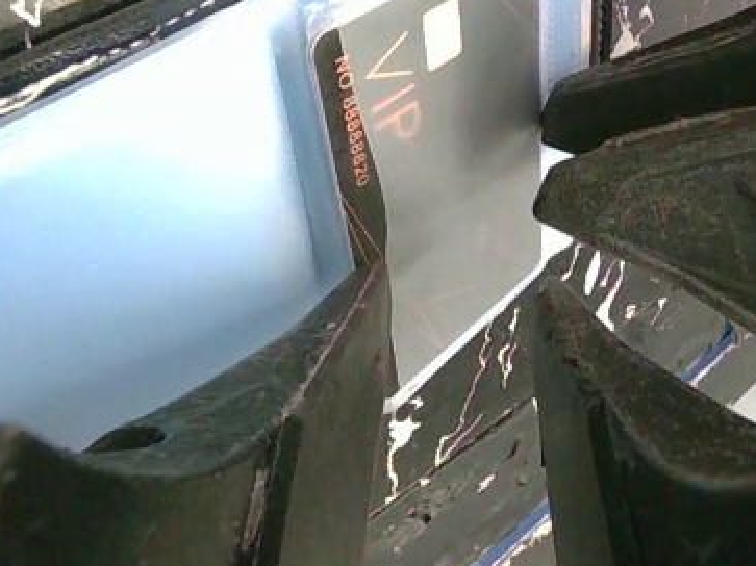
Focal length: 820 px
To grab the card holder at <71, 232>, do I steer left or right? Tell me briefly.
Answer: Looks like left.
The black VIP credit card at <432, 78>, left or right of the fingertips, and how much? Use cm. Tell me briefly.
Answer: For the black VIP credit card at <432, 78>: 0.5 centimeters to the left.
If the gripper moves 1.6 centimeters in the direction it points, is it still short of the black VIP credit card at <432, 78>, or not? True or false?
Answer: True.
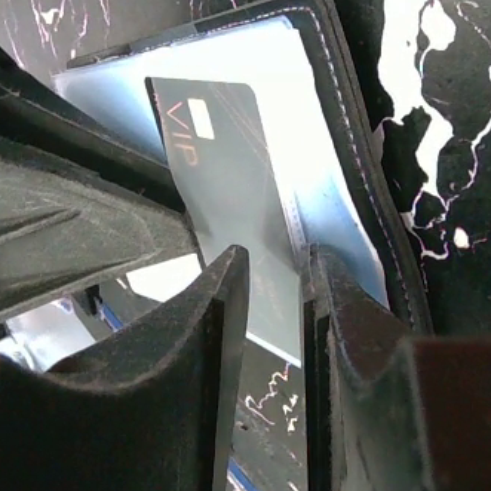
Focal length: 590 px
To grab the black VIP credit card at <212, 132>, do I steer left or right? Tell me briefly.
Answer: Looks like left.
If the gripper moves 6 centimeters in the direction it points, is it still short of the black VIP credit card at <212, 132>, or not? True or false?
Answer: False.
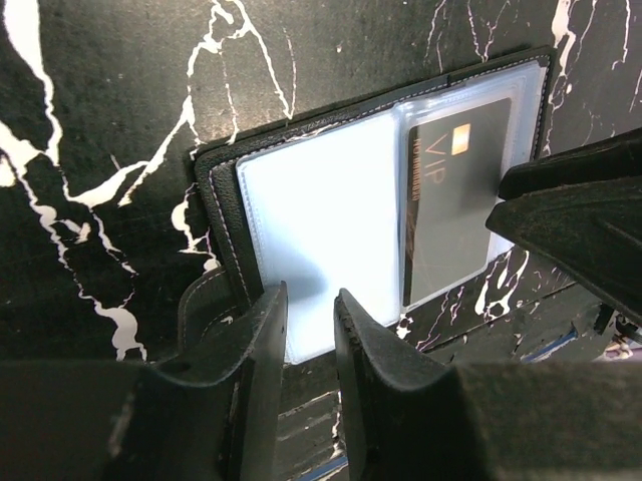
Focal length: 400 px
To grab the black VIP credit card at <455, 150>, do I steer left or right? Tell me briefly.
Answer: Looks like right.
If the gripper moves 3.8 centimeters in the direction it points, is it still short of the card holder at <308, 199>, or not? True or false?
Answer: False.
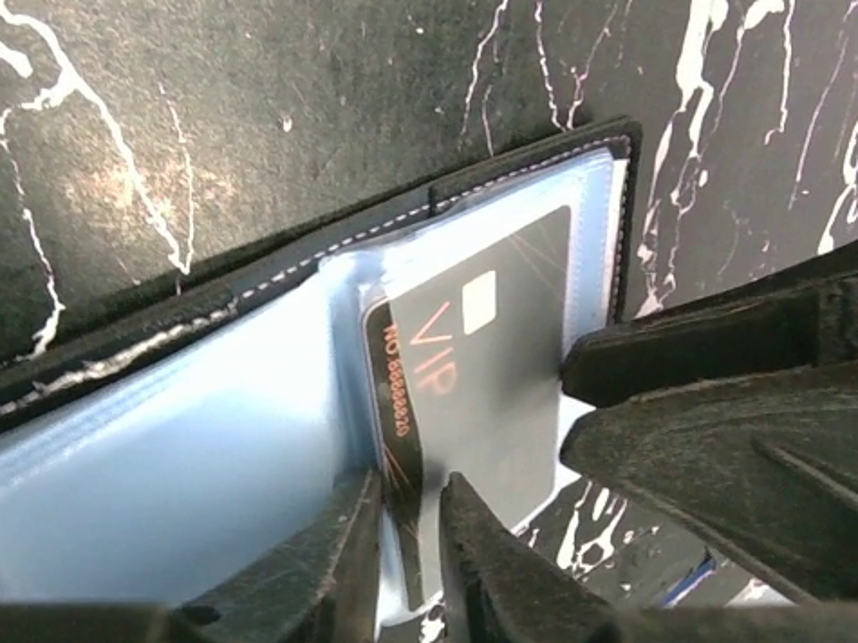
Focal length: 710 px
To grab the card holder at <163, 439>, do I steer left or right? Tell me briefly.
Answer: Looks like left.
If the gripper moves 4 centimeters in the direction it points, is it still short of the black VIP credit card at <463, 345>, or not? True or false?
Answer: False.
